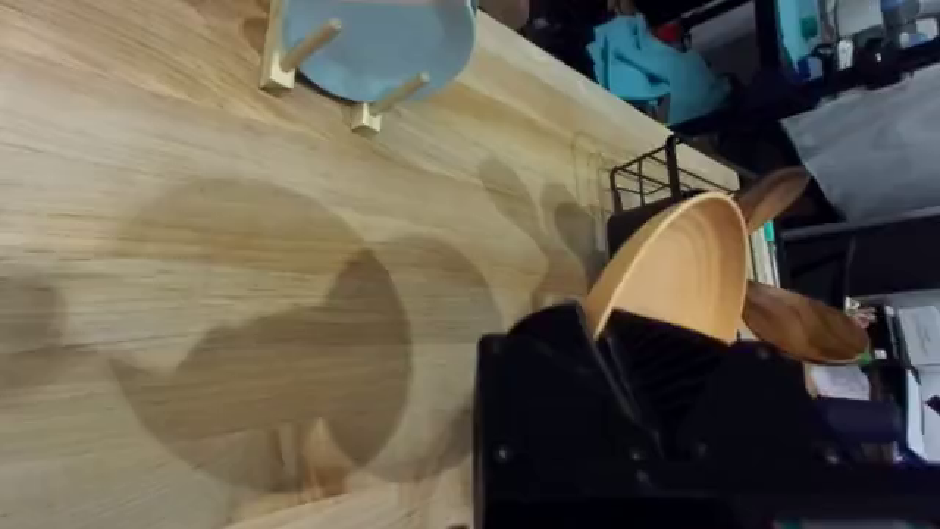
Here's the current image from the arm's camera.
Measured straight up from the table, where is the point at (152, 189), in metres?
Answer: 0.000
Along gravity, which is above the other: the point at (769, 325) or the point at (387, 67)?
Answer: point at (769, 325)
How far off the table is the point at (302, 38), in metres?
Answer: 0.044
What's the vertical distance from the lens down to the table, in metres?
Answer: 0.300
